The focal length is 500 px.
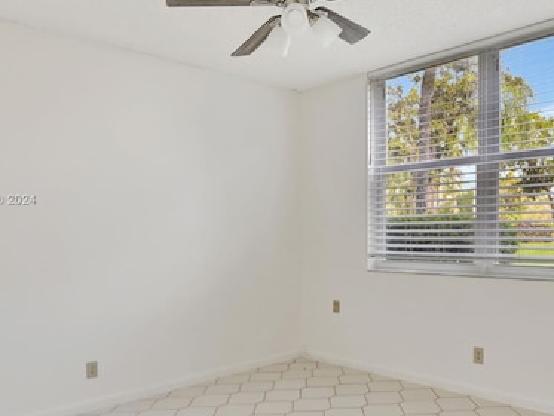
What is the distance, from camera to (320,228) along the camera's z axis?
4.12 meters

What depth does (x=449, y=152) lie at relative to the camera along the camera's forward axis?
129 inches

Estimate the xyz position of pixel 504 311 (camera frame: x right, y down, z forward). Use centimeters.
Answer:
(139, 63, 293)

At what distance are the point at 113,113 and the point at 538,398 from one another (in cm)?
313

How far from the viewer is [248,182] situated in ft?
13.0

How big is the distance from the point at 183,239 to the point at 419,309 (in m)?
1.73

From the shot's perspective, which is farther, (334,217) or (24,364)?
(334,217)

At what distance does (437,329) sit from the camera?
10.8 ft

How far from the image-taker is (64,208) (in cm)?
310

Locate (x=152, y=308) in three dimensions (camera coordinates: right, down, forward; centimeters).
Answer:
(-83, 67, 342)

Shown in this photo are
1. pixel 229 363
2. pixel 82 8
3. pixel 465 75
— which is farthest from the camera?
pixel 229 363

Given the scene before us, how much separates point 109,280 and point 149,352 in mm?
569

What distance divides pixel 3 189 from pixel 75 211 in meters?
0.39

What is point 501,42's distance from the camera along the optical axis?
2967 millimetres

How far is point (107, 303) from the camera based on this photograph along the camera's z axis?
3.24 metres

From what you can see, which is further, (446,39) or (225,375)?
(225,375)

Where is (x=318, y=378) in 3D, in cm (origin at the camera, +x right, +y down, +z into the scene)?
(31, 123, 359)

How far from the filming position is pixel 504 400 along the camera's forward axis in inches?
115

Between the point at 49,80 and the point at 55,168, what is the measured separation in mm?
517

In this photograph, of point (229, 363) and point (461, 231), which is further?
point (229, 363)

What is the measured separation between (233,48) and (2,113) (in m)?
1.39

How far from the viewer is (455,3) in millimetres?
2509

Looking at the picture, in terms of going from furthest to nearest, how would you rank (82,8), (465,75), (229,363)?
(229,363) → (465,75) → (82,8)
